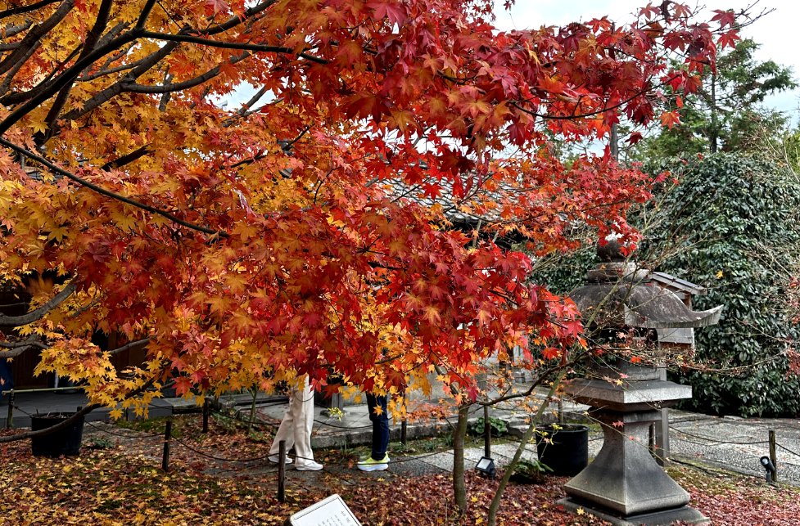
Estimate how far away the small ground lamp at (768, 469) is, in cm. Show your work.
Edge pixels: (764, 455), (773, 482)
Real size: about 41.5 cm
Size in pixels = sqrt((773 - 764)^2 + (482 - 455)^2) = 28 px
Focal length: about 560 px
Distance from the camera = focal length * real size / size in pixels = 560 * 41.5 / 28 = 830.0 cm
